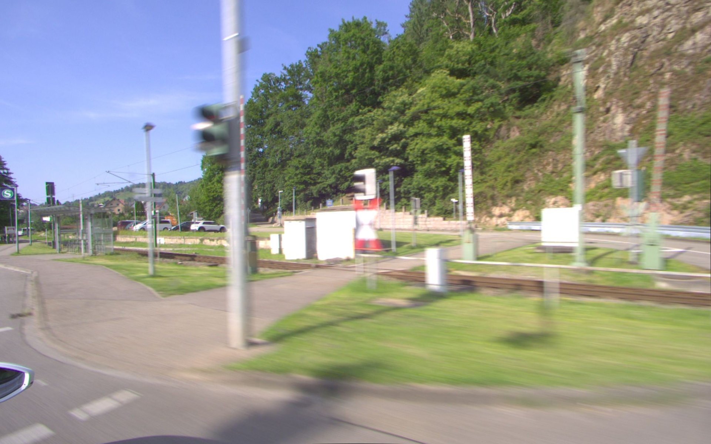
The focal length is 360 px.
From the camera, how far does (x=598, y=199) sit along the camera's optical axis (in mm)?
30360

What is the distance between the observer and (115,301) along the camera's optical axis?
783 centimetres

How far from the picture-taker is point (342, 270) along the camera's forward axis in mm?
14871

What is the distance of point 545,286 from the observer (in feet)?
37.7

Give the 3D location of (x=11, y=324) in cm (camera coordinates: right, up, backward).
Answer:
(-577, -155, -609)

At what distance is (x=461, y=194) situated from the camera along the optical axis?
130 feet

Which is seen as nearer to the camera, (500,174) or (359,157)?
(500,174)

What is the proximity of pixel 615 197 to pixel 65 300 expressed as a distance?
3388 cm

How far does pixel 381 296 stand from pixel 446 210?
111ft

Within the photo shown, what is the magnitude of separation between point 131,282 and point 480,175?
3701cm

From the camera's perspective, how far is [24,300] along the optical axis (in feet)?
26.9

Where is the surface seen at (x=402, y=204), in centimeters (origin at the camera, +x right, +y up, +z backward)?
(581, 297, -4532)

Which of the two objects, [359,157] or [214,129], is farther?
[359,157]

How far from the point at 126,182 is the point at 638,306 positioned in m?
40.3

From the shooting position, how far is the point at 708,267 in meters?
12.9

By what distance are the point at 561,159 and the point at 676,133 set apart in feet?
31.4

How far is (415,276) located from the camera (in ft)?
41.3

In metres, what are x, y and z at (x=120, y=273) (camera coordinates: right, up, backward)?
(-7.95, -1.46, -12.31)

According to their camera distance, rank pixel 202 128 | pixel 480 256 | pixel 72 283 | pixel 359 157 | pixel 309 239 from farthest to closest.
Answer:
pixel 359 157
pixel 309 239
pixel 480 256
pixel 72 283
pixel 202 128

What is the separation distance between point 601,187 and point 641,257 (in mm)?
19224

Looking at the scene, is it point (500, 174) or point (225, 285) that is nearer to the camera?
point (225, 285)

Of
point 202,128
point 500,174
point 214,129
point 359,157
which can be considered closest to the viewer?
point 214,129

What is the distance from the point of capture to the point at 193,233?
1563 inches
